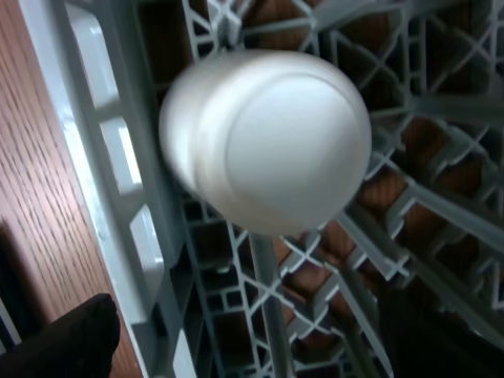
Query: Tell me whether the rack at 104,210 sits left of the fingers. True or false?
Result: True.
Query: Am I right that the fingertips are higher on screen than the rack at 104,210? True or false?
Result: False.
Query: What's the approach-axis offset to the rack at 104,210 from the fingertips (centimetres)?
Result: Looks like 4 centimetres.
